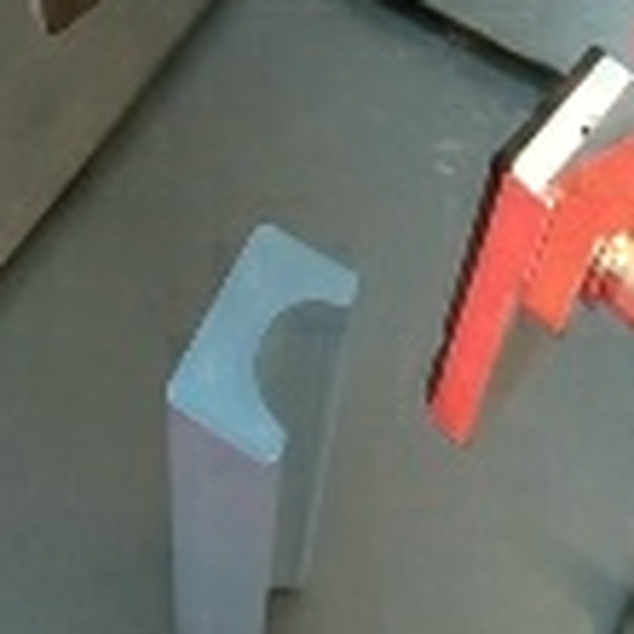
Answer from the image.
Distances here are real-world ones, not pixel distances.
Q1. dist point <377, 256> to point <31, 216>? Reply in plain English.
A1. approx 12.0 centimeters

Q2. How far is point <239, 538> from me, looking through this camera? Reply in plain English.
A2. That's 18.3 centimeters.

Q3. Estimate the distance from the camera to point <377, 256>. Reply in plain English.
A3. Its depth is about 31.9 centimeters.

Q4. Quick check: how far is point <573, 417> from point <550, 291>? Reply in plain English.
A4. Around 18.9 centimeters, point to point.

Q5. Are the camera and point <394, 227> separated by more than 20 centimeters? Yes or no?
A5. yes

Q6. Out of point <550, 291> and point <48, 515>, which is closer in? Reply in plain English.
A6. Point <550, 291> is nearer the lens.

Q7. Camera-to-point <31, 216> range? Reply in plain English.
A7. Looks like 29.9 centimeters.

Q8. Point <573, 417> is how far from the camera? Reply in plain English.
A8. I'd estimate 29.7 centimeters.

